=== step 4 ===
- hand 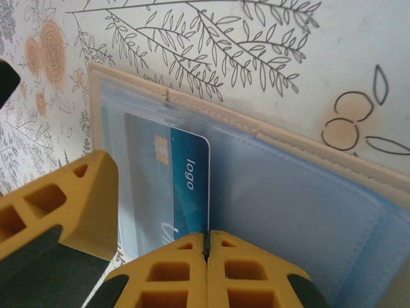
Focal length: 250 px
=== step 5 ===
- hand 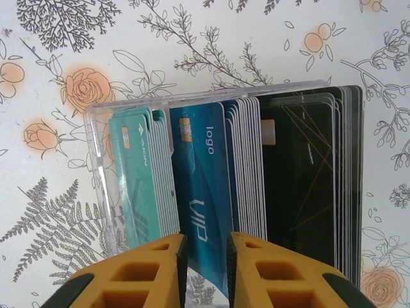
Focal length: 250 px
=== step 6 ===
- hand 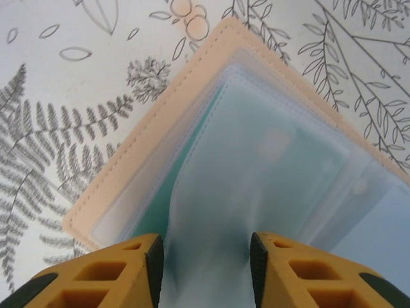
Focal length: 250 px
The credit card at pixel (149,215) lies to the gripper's left.
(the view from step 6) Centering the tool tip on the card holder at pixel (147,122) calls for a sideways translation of 0.024 m to the left.
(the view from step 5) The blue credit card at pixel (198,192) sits 0.029 m from the gripper's fingertips.
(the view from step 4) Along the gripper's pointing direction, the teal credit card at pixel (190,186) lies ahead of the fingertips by 0.015 m.
